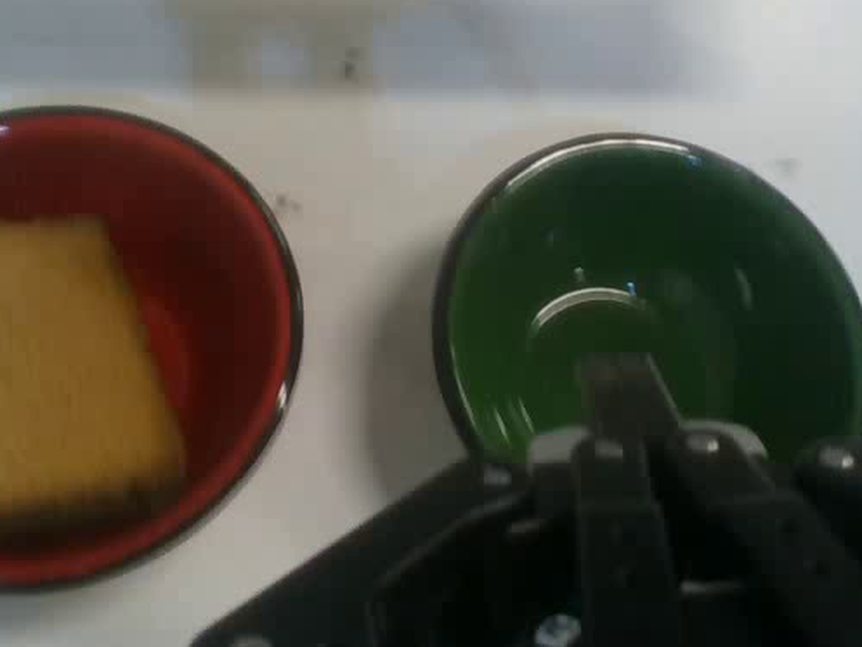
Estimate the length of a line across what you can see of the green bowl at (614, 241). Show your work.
Physical size ≈ 14.6 cm
Edge pixels: (435, 300), (857, 297)
Size in the image = sqrt((857 - 435)^2 + (300 - 297)^2) = 422 px
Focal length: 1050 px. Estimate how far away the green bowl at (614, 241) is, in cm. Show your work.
Distance from the camera = focal length * physical size / size in the image = 1050 * 14.6 / 422 = 36.3 cm
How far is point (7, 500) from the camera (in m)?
0.297
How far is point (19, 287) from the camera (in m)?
0.329
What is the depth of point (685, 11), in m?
0.460
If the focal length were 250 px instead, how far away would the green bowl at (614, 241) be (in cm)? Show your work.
Distance from the camera = focal length * physical size / size in the image = 250 * 14.6 / 422 = 8.6 cm
